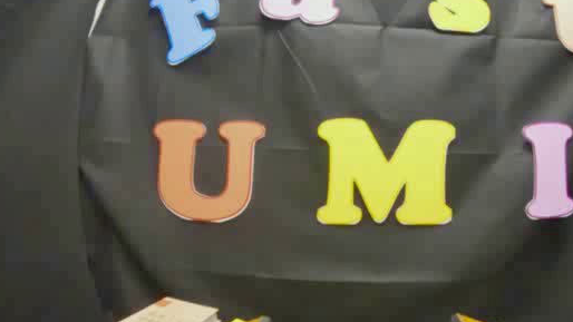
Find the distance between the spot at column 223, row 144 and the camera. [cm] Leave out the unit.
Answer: 95.2
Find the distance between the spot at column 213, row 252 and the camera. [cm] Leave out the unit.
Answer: 93.1
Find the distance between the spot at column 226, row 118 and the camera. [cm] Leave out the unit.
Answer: 95.8
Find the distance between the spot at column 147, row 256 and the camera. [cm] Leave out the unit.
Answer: 96.3
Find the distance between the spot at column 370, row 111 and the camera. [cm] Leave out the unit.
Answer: 87.2
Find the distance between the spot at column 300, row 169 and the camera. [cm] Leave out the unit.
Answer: 90.3
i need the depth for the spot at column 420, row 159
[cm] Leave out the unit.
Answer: 84.0
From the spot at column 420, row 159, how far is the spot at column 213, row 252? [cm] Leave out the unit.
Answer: 61.0
